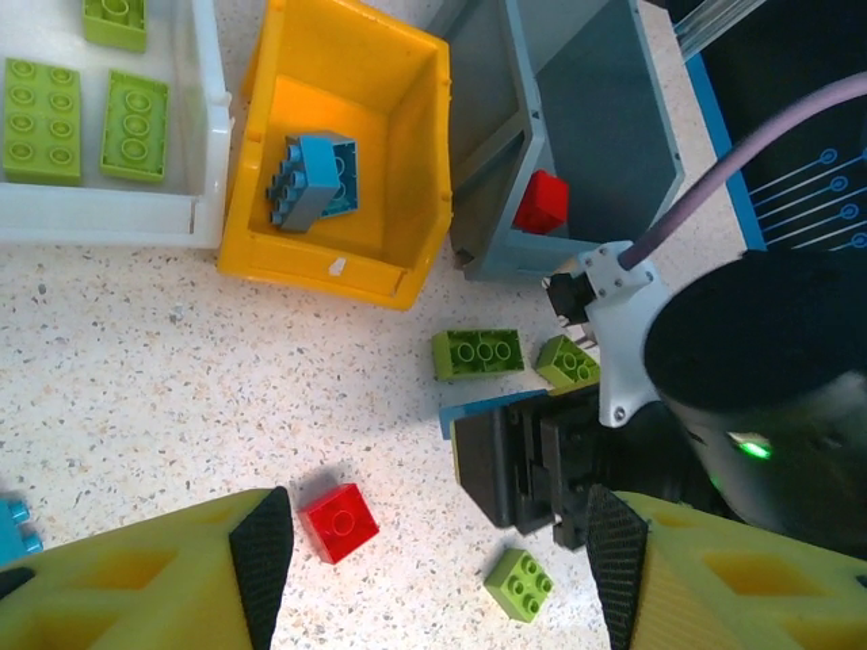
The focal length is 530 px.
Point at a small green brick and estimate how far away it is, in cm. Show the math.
Pixel: (519, 585)
Opposite edges: (500, 605), (538, 566)
Apparent size = √((538 - 500)² + (605 - 566)²) = 54 px
True size ≈ 3.4 cm
Depth = focal length × true size / apparent size = 530 × 3.4 / 54 = 33.4 cm
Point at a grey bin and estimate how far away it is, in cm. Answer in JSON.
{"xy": [556, 87], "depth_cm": 49.8}
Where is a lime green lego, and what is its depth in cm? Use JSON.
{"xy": [137, 111], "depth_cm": 29.8}
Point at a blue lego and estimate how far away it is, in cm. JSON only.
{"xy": [29, 542], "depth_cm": 23.2}
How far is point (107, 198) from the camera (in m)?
0.252
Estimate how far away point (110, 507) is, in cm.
25.5
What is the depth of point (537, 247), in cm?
37.1
